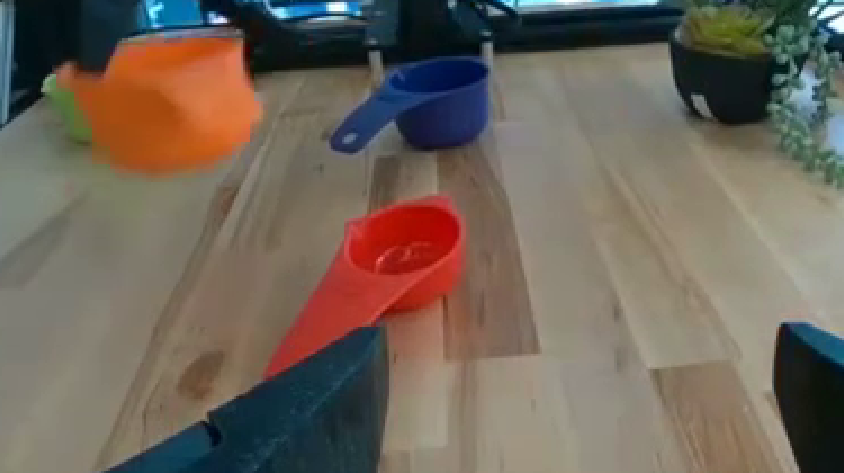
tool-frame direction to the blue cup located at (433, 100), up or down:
Down.
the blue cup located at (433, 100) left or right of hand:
Left.
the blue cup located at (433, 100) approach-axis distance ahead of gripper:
40 centimetres.
